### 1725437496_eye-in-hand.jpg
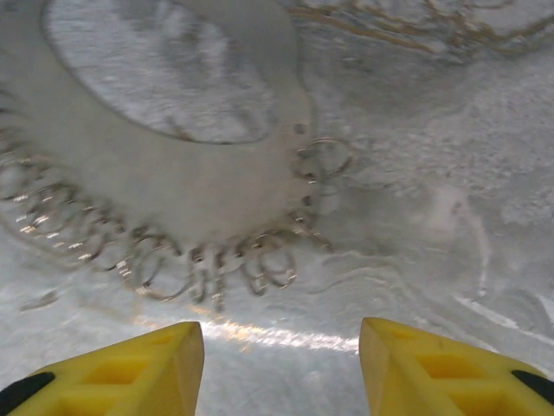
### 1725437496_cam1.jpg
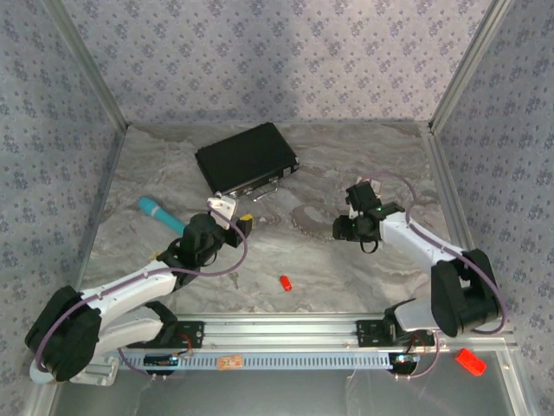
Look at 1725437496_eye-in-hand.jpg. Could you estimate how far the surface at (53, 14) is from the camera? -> About 0.147 meters.
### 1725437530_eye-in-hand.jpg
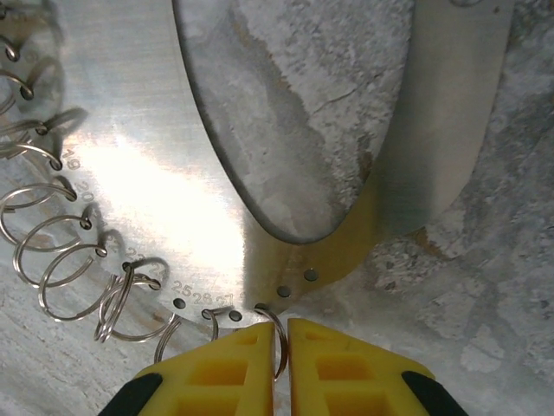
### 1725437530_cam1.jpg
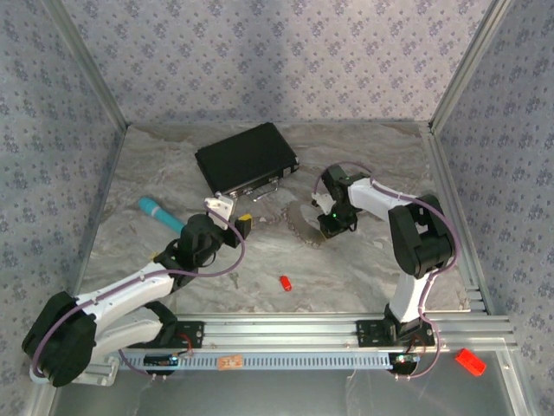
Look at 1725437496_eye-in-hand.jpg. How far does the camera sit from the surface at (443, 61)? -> About 0.121 meters.
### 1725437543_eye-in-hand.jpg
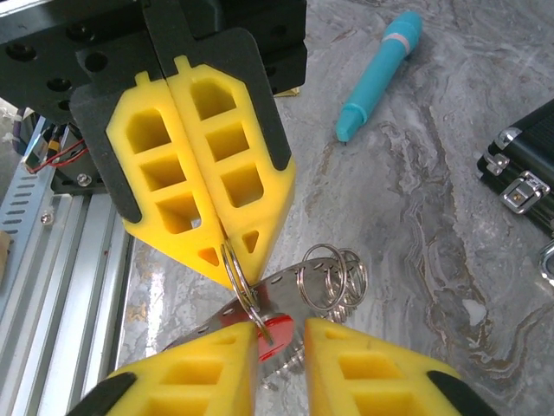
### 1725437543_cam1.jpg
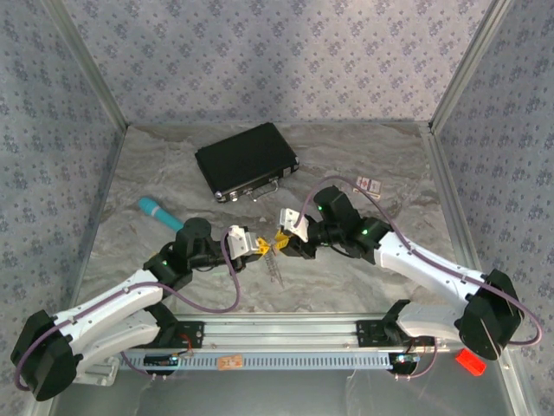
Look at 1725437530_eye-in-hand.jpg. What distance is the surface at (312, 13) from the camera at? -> About 0.072 meters.
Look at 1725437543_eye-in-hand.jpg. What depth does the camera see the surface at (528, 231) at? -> About 0.319 meters.
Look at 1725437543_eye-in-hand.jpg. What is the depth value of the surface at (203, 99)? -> About 0.096 meters.
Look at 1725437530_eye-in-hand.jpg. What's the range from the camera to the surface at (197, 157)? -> About 0.089 meters.
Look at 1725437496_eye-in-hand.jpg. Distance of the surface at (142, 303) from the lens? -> About 0.156 meters.
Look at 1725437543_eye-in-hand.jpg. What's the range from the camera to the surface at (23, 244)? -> About 0.315 meters.
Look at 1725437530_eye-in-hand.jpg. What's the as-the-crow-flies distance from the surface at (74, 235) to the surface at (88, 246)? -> About 0.006 meters.
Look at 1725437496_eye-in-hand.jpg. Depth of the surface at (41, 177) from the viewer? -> About 0.158 meters.
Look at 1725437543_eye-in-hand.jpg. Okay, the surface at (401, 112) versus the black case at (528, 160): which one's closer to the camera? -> The black case at (528, 160).
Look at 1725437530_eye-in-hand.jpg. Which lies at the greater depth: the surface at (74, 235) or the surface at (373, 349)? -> The surface at (74, 235).
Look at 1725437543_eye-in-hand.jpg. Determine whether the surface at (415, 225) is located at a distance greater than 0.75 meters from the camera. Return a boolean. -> False
